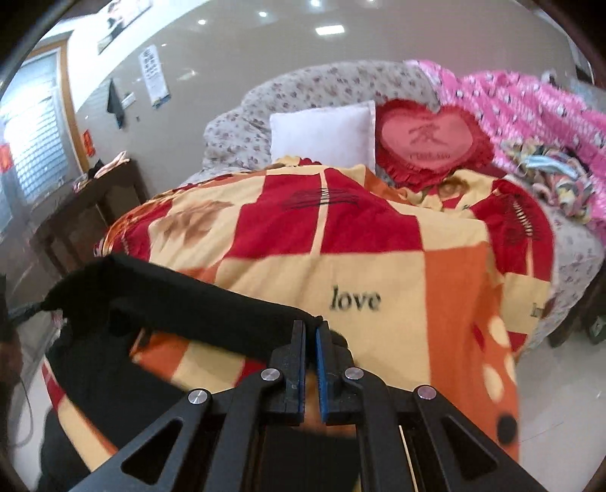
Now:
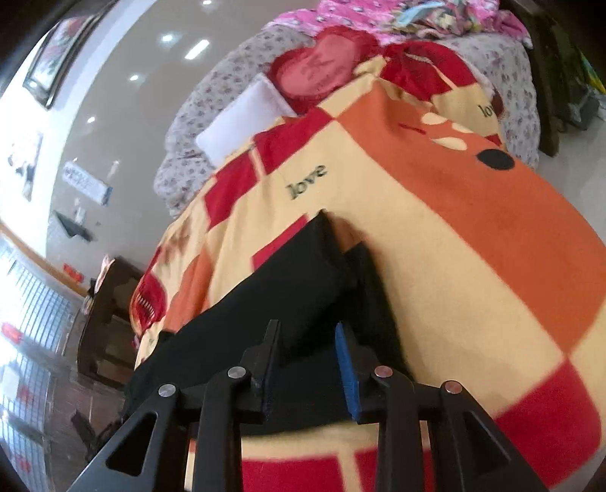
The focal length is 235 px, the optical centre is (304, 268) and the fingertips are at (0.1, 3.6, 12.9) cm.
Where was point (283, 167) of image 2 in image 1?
[341, 260]
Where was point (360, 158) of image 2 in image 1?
[417, 326]
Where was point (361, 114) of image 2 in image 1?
[448, 269]
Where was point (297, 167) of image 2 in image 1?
[354, 274]
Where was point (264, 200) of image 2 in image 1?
[301, 282]
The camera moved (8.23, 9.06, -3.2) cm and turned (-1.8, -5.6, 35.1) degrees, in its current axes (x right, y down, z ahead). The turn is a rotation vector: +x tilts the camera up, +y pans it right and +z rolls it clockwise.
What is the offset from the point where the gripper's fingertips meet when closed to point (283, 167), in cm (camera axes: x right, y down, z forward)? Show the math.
Same point in image 1: (341, 260)
Lens distortion: small
With the camera's turn undone = (341, 260) rotated by (1.8, 5.6, -35.1) degrees = (350, 226)
Shift in x = 350 − 283 = 67 px
Pixels from centre = 350 − 304 = 46 px
Depth = (focal length × move right − pixels from centre × move ahead) / shift = (235 × 8.23 − 46 × (-3.2)) / 67 = (1934.05 − (-147.2)) / 67 = 2081.25 / 67 = 31.1 cm
Right of the camera ≈ -2.9 cm
Down from the camera ≈ -14.4 cm
Offset = (right, down, depth) − fingertips = (-2.9, -14.4, 31.1) − (0.1, 3.6, 12.9) = (-3.0, -18.0, 18.2) cm
Is that point where the fingertips would close? no
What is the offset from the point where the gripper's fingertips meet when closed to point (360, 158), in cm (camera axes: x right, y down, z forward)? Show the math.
Same point in image 1: (417, 326)
Lens distortion: too large to triangulate
Depth by eye ≈ 22.8 cm
Right of the camera ≈ 6.0 cm
Down from the camera ≈ -11.9 cm
Offset = (right, down, depth) − fingertips = (6.0, -11.9, 22.8) − (0.1, 3.6, 12.9) = (5.9, -15.5, 9.9) cm
Is that point where the fingertips would close? no
